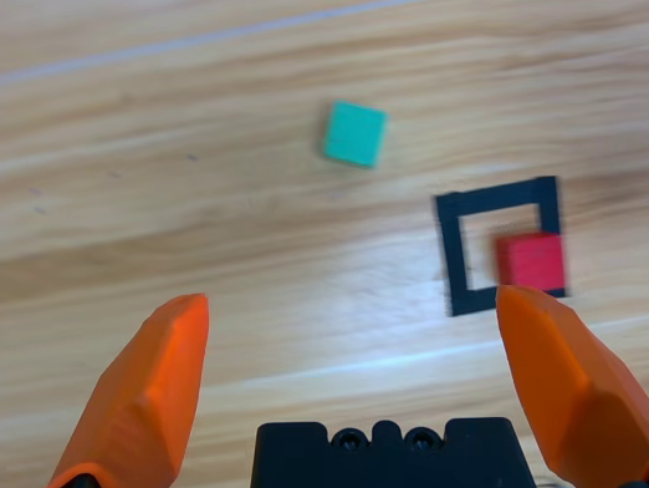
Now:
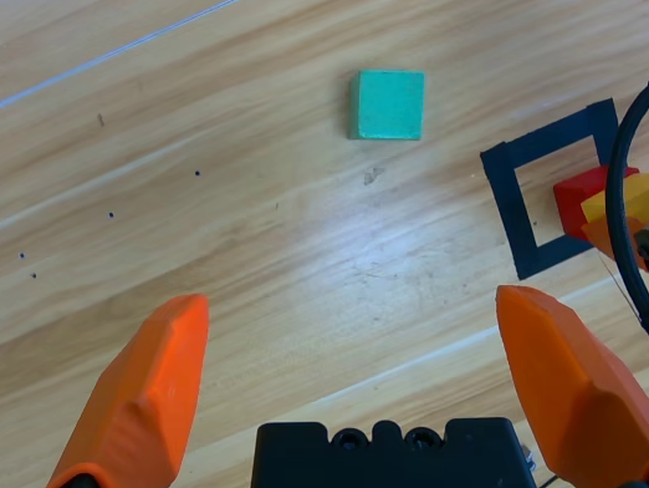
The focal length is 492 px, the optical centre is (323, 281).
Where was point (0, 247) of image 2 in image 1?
[20, 180]
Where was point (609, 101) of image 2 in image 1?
[553, 178]
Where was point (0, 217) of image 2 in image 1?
[27, 156]
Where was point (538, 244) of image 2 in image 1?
[470, 288]
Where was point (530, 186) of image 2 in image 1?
[471, 235]
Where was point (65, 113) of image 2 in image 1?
[100, 86]
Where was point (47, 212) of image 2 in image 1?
[65, 161]
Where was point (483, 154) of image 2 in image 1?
[437, 198]
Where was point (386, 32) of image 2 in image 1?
[371, 79]
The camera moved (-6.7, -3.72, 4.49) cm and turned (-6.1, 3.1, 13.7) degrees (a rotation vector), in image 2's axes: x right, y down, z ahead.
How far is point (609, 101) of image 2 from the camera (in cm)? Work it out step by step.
Match in image 1: (553, 178)
Lens distortion: small
With the camera's turn undone = (553, 178) rotated by (6.1, -3.1, -13.7) degrees = (491, 76)
Disparity in x = 491 - 609 = -118 px
Pixels from centre = 491 - 323 = 168 px
Depth = (focal length * move right - pixels from centre * move ahead) / disparity = (492 * (-6.7) - 168 * 4.49) / (-118) = (-3296.4 - 754.32) / (-118) = -4050.72 / (-118) = 34.3 cm
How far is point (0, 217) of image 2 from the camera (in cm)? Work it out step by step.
Match in image 1: (27, 156)
Lens distortion: small
With the camera's turn undone = (27, 156) rotated by (6.1, -3.1, -13.7) degrees = (-48, 176)
Disparity in x = -48 - 0 = -48 px
Pixels from centre = -48 - 323 = -371 px
Depth = (focal length * move right - pixels from centre * move ahead) / disparity = (492 * (-6.7) - (-371) * 4.49) / (-48) = (-3296.4 - (-1665.79)) / (-48) = -1630.61 / (-48) = 34.0 cm
